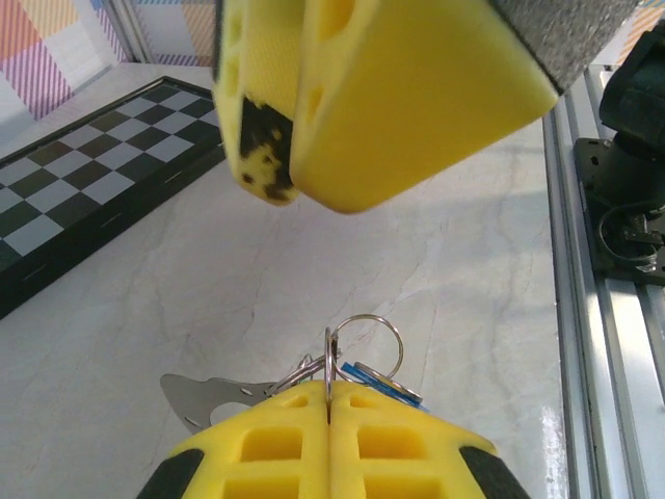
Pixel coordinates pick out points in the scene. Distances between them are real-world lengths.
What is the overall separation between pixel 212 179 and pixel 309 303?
21.5 centimetres

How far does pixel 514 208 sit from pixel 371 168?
0.383 meters

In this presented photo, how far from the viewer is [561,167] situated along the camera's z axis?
1.449 ft

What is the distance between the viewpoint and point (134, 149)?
455 mm

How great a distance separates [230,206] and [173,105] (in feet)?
0.607

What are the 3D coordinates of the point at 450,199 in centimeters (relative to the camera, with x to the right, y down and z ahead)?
(12.7, -5.3, 41.9)

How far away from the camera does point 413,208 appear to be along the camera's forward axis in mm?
413

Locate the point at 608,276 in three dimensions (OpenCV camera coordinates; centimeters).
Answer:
(23.3, 2.1, 33.5)

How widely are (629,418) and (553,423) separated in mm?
48

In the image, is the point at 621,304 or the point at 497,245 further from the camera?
the point at 497,245

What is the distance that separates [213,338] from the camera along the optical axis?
1.076 feet

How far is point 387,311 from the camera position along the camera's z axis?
33.2cm

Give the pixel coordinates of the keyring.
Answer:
(328, 364)

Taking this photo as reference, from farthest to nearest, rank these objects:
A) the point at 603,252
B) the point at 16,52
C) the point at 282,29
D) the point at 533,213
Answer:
the point at 16,52
the point at 533,213
the point at 603,252
the point at 282,29

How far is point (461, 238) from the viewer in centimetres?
38.1

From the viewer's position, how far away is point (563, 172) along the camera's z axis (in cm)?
43.7

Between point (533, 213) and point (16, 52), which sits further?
point (16, 52)

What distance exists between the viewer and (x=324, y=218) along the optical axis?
413mm

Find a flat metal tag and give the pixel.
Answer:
(196,398)
